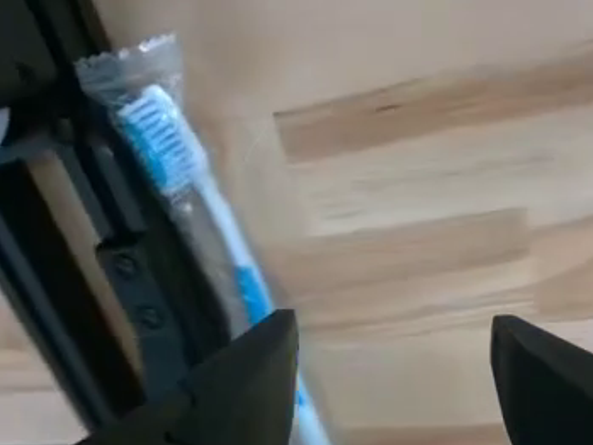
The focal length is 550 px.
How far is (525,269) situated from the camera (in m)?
0.167

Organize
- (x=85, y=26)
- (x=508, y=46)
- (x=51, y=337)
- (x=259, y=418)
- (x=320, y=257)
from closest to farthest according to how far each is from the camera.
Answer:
(x=259, y=418) → (x=508, y=46) → (x=85, y=26) → (x=320, y=257) → (x=51, y=337)

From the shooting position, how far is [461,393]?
19.7 cm

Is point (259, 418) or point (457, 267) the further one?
point (457, 267)

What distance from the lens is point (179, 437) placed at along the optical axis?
6.1 cm

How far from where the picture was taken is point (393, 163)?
166mm

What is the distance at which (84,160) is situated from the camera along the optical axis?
0.174 metres

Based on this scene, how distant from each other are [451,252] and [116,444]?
5.26 inches

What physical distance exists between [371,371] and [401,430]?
3.2cm

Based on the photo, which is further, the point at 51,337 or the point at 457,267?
the point at 51,337

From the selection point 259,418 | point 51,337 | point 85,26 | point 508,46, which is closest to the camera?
point 259,418

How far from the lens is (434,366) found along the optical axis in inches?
7.68

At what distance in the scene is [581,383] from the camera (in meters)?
0.071

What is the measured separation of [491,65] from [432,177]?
0.119 feet

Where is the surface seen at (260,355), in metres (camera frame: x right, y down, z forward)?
(-0.005, 0.021, 0.085)

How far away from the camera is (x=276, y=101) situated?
0.168m

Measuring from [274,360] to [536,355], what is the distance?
0.133 ft

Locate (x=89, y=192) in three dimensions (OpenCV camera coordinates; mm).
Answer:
(-64, -9, 179)

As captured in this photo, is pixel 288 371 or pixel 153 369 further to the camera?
pixel 153 369

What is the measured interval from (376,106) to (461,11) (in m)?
0.034

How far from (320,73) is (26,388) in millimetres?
207

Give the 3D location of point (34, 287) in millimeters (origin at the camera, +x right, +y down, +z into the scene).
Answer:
(-94, 24, 207)

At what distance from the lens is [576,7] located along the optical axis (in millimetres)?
133
